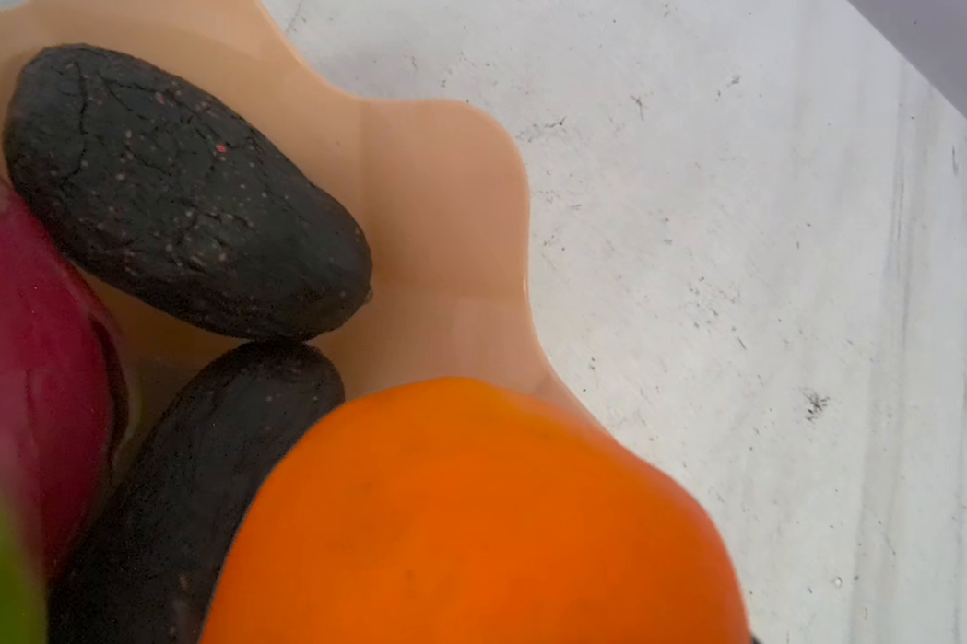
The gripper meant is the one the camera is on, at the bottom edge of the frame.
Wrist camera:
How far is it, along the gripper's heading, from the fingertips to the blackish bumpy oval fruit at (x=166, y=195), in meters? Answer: 0.071 m
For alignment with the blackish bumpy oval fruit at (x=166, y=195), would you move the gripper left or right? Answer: left
